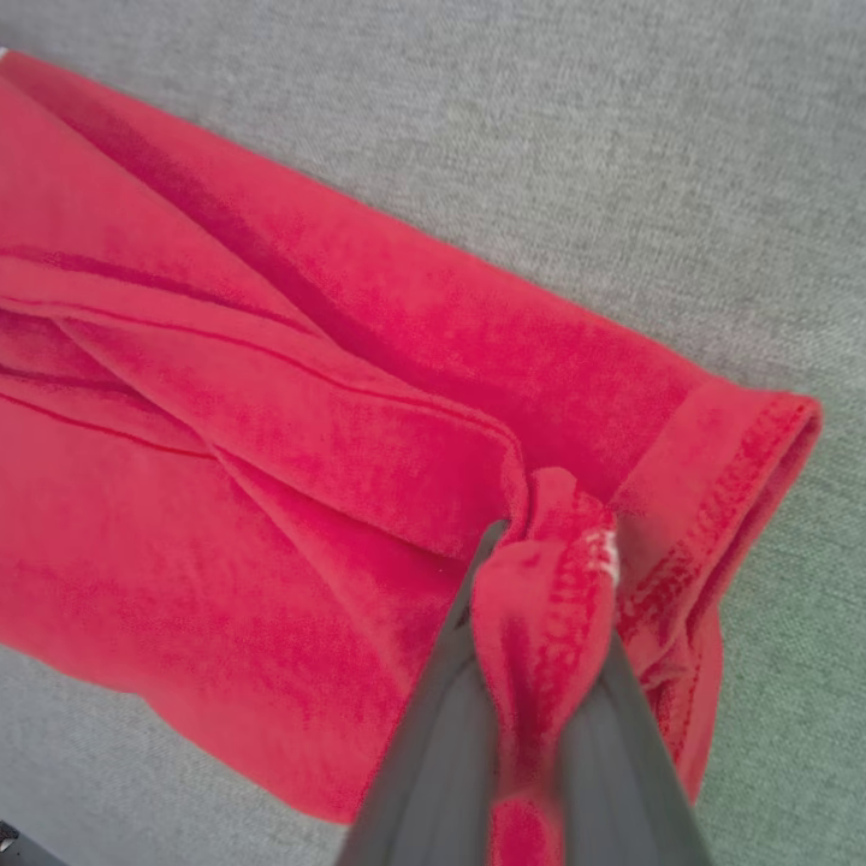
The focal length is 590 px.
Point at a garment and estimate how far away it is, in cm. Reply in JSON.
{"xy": [161, 407], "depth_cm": 13.1}
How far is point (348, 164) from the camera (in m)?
0.130
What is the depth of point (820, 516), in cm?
11.4
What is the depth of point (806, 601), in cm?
11.5
